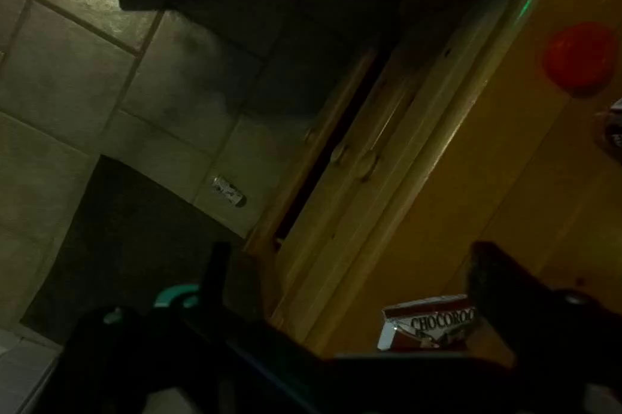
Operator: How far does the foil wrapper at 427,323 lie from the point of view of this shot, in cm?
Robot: 41.1
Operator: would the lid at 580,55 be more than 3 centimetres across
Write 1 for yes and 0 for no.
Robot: 1
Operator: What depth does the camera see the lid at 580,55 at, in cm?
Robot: 38.6
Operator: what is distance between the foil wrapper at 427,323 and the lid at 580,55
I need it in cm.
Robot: 27.5
